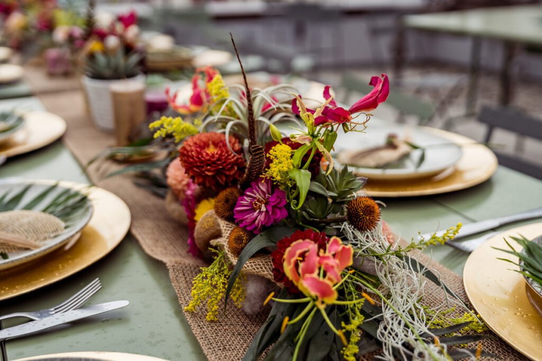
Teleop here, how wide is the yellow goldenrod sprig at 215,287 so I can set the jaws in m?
0.07 m
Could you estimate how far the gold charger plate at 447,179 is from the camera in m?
1.36 m
